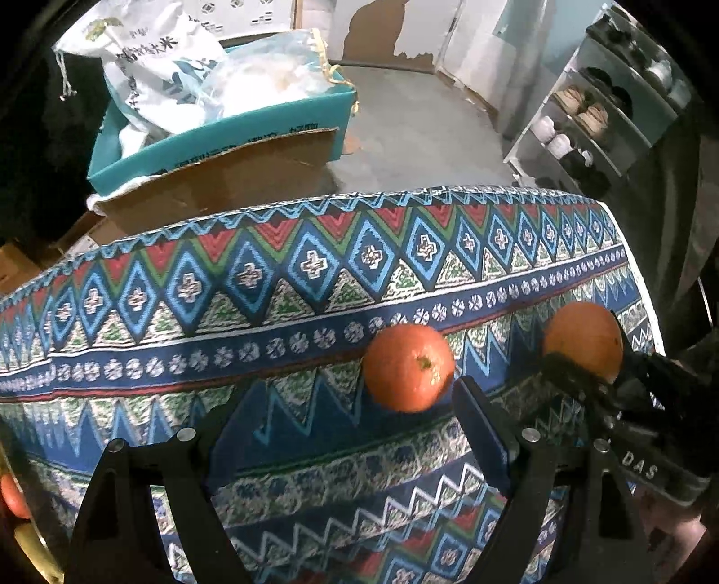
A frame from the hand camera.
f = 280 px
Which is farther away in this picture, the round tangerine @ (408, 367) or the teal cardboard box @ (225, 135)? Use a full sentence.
For the round tangerine @ (408, 367) versus the teal cardboard box @ (225, 135), the deeper object is the teal cardboard box.

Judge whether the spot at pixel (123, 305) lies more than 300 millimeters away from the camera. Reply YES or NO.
NO

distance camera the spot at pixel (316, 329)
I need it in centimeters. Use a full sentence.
The spot at pixel (316, 329) lies at roughly 15.1 centimeters from the camera.

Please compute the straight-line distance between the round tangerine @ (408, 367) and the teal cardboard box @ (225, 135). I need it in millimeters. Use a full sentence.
The distance separating the round tangerine @ (408, 367) and the teal cardboard box @ (225, 135) is roughly 304 millimeters.

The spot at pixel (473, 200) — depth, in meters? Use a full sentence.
From the viewpoint of this photo, the spot at pixel (473, 200) is 0.189 meters away.

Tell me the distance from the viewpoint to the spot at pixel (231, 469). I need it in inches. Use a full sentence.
The distance from the camera to the spot at pixel (231, 469) is 2.7 inches.

